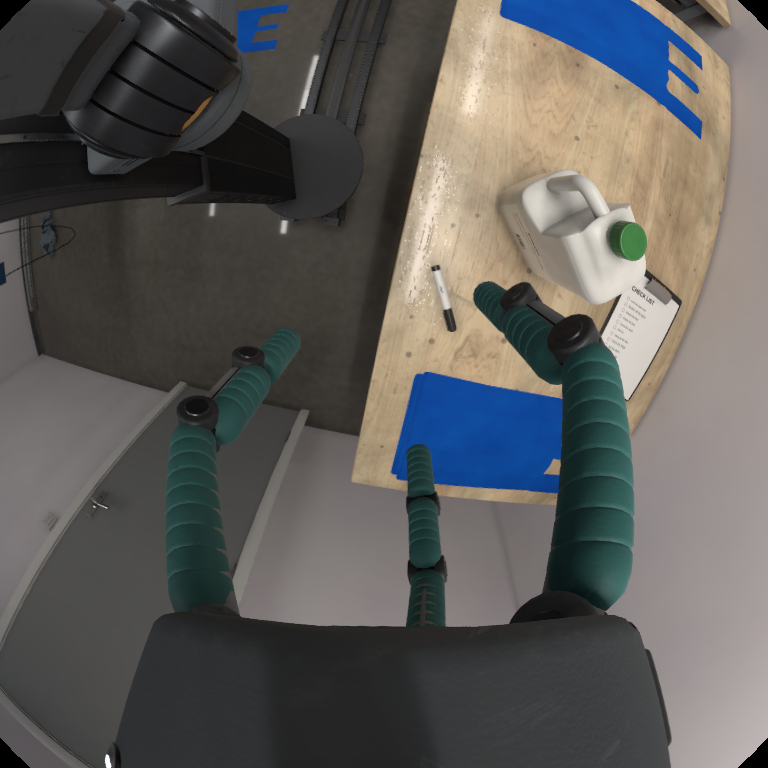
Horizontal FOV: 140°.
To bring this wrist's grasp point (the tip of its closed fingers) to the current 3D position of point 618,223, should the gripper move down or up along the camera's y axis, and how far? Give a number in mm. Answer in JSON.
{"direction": "up", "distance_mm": 181}

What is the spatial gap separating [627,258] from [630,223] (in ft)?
0.14

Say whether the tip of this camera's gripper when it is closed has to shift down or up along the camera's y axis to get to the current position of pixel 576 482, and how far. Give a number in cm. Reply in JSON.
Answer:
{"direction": "down", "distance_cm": 2.3}

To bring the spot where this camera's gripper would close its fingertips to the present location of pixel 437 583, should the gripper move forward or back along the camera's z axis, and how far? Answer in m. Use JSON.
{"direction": "back", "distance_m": 0.048}

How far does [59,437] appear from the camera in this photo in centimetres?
115.3

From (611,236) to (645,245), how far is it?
0.05 m

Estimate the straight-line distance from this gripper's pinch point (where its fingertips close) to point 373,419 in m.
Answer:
0.58

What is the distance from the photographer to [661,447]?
2.010ft

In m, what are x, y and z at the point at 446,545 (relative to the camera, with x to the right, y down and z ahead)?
(0.290, 0.751, 1.312)

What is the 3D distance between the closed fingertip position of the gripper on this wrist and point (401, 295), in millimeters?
458

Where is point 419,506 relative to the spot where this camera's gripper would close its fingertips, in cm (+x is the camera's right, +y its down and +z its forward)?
(1.1, 6.9, -1.2)

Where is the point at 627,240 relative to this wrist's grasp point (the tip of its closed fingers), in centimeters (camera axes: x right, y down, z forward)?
(26.8, -15.7, 8.8)

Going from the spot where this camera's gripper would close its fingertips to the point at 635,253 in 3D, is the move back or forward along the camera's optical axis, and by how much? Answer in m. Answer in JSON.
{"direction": "forward", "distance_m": 0.094}

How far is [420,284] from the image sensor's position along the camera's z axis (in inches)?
22.82

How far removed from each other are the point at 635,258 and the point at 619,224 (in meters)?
0.04

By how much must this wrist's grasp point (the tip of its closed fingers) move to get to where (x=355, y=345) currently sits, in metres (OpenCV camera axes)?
(-0.151, -0.190, 1.414)

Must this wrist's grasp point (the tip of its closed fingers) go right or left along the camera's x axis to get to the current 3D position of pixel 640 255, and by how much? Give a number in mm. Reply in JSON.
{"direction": "right", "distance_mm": 293}

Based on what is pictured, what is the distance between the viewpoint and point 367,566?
3.796 feet

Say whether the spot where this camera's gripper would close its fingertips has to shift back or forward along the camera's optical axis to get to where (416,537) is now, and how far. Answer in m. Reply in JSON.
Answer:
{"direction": "back", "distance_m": 0.027}

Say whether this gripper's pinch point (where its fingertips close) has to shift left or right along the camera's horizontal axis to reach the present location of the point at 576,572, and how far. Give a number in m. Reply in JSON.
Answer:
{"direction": "right", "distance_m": 0.022}
